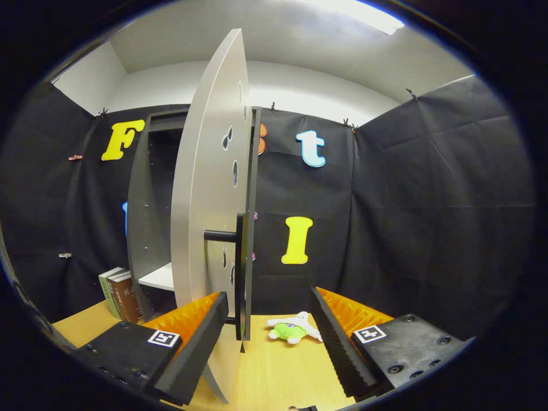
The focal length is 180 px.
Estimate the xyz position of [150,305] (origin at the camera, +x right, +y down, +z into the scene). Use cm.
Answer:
(-43.7, 41.0, 44.2)

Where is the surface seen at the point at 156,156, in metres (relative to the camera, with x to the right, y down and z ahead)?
(-0.432, -0.213, 0.557)

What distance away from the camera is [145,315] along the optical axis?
0.39 m

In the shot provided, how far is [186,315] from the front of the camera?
0.261ft

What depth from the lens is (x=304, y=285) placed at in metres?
0.89

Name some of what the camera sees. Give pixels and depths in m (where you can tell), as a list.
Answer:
- dark cabinet (153, 211): 0.573 m
- light wooden table (290, 371)
- tall grey cabinet door (208, 188)

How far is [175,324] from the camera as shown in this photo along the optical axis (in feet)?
0.22

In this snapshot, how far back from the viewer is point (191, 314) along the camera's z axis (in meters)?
0.08

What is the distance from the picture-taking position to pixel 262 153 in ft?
2.88

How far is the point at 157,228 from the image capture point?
59.7 centimetres

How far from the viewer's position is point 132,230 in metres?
0.43
